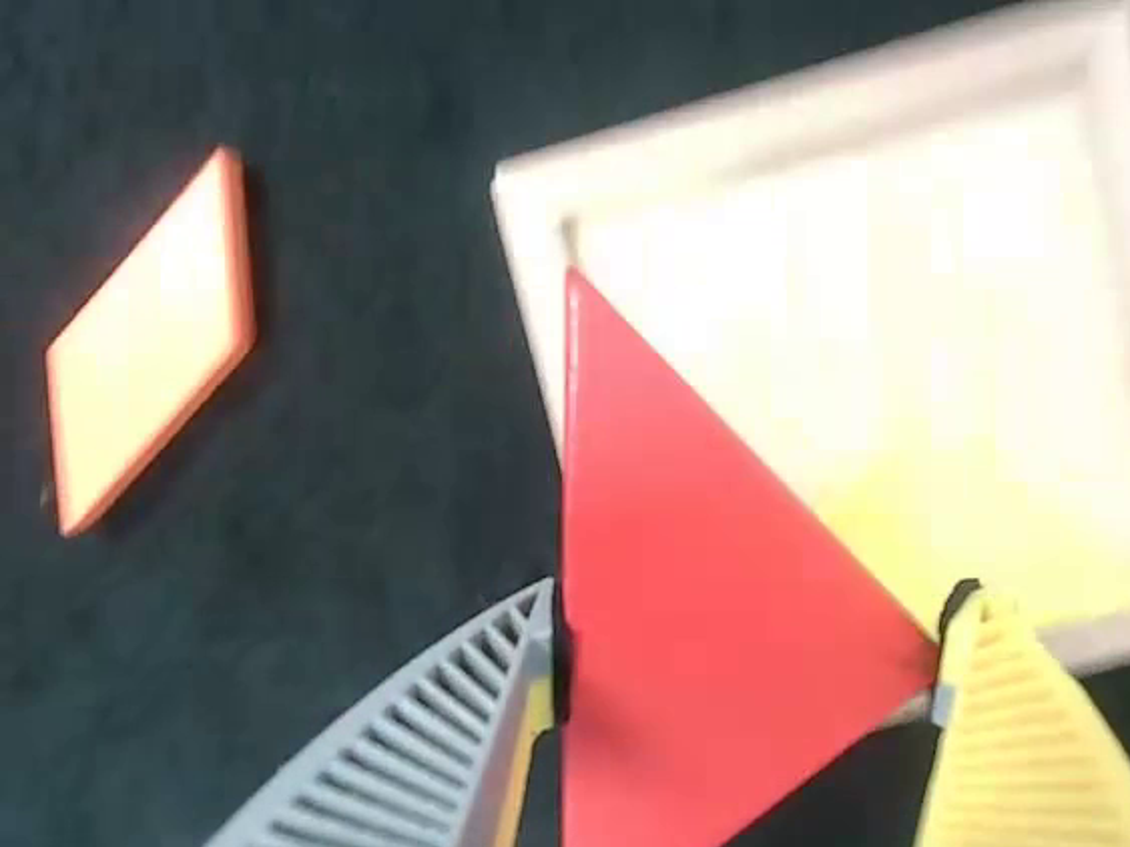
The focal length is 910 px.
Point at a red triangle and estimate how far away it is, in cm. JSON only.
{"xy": [743, 651], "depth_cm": 12.2}
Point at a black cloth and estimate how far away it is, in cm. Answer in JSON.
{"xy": [358, 492], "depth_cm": 18.5}
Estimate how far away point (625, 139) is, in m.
0.174
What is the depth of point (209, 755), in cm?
19.0
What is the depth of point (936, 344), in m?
0.180
